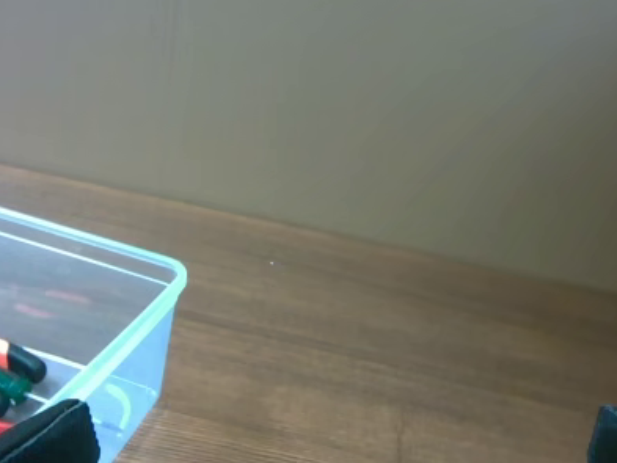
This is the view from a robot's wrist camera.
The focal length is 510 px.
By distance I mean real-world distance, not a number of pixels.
Query: How much distance lies between point <589, 27> and point <5, 228>, point to point?
Result: Close to 22.4 in.
Query: I want the one farther from the camera, point <589, 27> or point <204, 385>.
Result: The more distant is point <589, 27>.
Query: How far does the camera sit from point <597, 203>?
Result: About 23.6 in.
Query: Which has the lower depth value, point <269, 231> or point <5, 228>?
Result: I'd say point <5, 228>.
